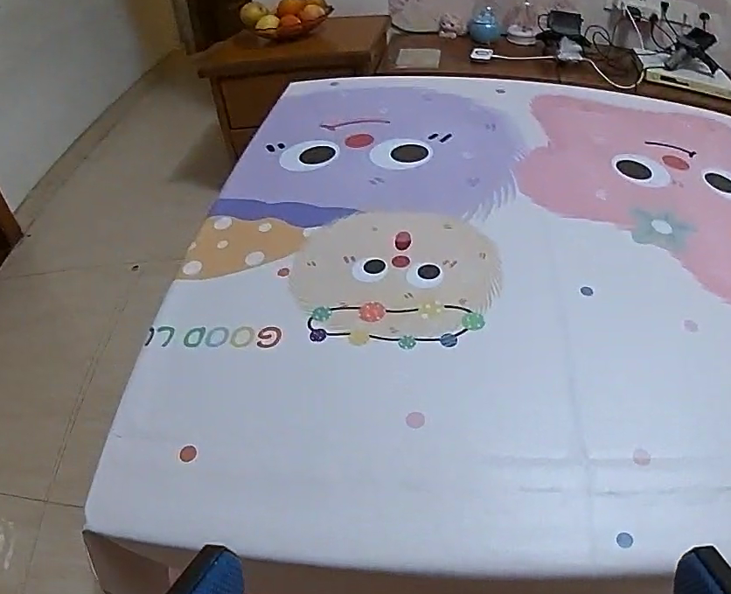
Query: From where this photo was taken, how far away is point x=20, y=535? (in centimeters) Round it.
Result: ~97 centimeters.
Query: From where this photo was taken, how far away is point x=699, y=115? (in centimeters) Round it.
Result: ~64 centimeters.
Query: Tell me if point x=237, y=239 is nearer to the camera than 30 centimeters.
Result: No.
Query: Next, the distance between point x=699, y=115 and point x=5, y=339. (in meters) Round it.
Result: ~1.82 meters.
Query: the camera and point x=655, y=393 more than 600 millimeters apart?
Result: No.
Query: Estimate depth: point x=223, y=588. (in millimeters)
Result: ~98 millimeters.
